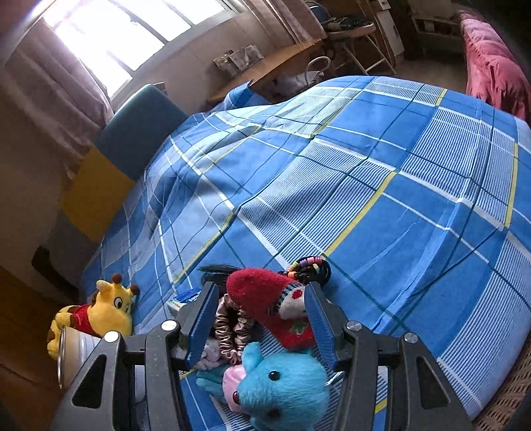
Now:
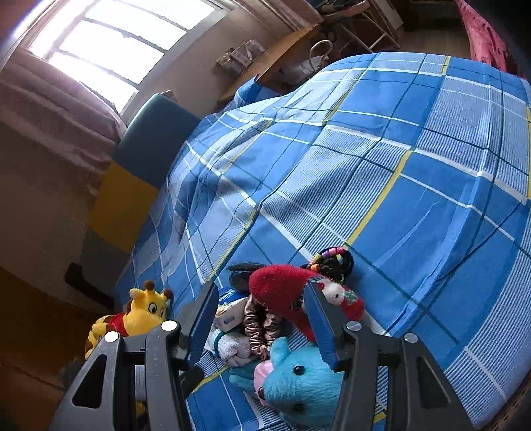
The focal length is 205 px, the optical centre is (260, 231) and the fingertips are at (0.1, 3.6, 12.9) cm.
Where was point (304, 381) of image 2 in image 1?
[279, 387]
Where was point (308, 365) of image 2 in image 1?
[283, 371]
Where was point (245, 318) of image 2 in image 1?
[216, 320]
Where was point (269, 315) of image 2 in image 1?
[241, 319]
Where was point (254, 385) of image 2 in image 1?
[223, 390]
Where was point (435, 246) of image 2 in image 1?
[412, 263]
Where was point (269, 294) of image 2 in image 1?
[246, 297]
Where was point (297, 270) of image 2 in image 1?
[276, 275]
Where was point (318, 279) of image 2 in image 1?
[296, 286]
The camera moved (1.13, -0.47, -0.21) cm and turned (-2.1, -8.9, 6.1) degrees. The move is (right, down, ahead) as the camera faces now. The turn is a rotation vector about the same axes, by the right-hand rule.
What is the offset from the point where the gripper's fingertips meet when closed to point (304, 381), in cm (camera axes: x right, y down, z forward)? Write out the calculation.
Match in image 1: (279, 387)
Lens distortion: too large to triangulate
Depth by eye ≈ 11.1 cm
Right of the camera ≈ 3.0 cm
Down from the camera ≈ 10.4 cm
From the fingertips = (right, down, depth) - fingertips = (3.0, 10.4, 11.1) - (0.1, 3.6, 12.9) = (2.9, 6.8, -1.8) cm
Would the fingertips close on that exact spot? no
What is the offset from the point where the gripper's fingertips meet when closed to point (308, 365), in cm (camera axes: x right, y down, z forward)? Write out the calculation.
Match in image 1: (283, 371)
Lens distortion: too large to triangulate
Depth by eye ≈ 12.2 cm
Right of the camera ≈ 3.4 cm
Down from the camera ≈ 9.7 cm
From the fingertips = (right, down, depth) - fingertips = (3.4, 9.7, 12.2) - (0.1, 3.6, 12.9) = (3.3, 6.1, -0.7) cm
Would the fingertips close on that exact spot? no
